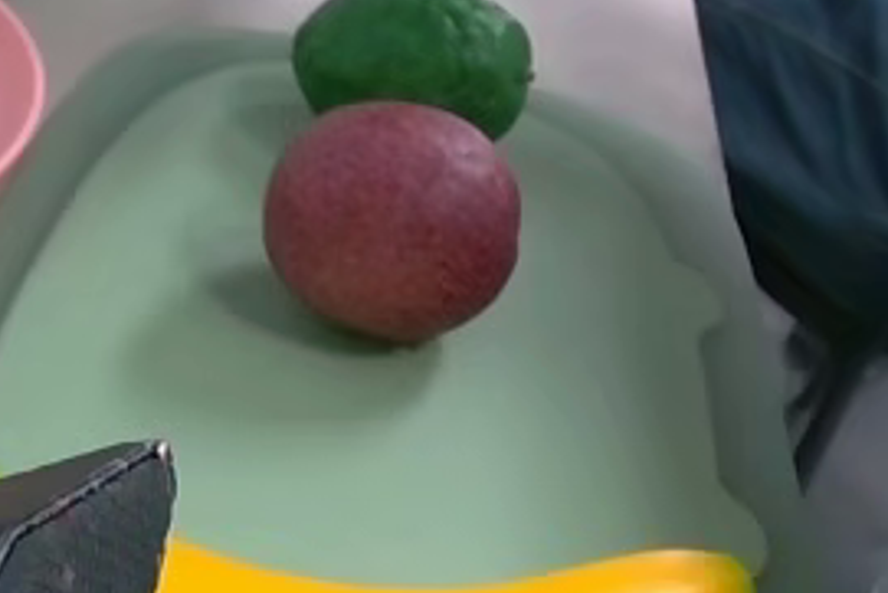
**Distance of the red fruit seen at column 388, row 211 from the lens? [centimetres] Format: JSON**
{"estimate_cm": 29.8}

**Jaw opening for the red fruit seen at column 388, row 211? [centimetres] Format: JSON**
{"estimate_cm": 6.0}

